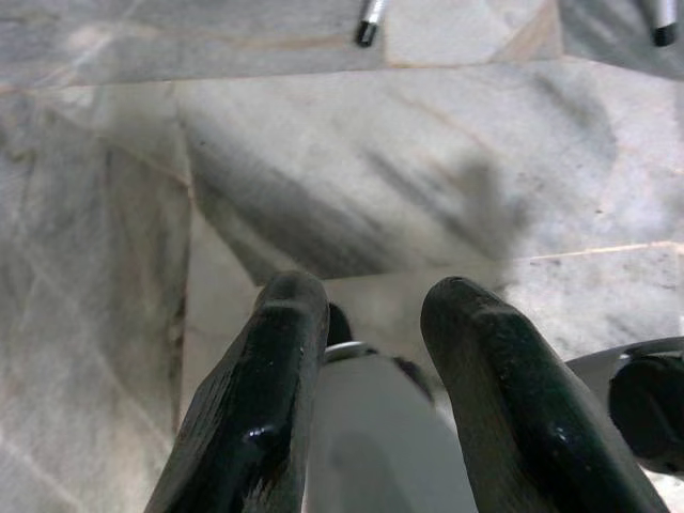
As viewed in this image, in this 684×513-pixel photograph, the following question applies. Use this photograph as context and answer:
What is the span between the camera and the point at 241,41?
0.64 metres

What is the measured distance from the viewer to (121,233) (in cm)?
60.1

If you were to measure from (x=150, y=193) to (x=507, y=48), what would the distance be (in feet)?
1.90

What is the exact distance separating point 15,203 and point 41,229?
0.159ft

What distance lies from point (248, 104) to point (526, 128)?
0.42 meters

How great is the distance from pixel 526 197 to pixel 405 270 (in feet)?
0.73

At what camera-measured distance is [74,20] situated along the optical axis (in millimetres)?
612

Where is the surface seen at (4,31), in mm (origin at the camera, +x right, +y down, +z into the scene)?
(-484, -316, 609)

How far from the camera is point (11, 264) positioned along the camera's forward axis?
1.920 ft

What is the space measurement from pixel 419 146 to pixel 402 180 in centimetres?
5.7

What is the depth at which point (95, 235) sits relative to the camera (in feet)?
1.96

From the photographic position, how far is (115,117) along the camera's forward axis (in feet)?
2.01

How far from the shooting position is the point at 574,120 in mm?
685

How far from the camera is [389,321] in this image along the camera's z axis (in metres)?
0.64

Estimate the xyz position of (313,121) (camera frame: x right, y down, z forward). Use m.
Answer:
(-0.052, -0.199, 0.640)

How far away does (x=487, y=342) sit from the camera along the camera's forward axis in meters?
0.07

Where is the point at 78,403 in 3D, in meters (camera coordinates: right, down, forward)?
(-0.365, 0.198, 0.581)

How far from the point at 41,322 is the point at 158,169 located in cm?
26.0
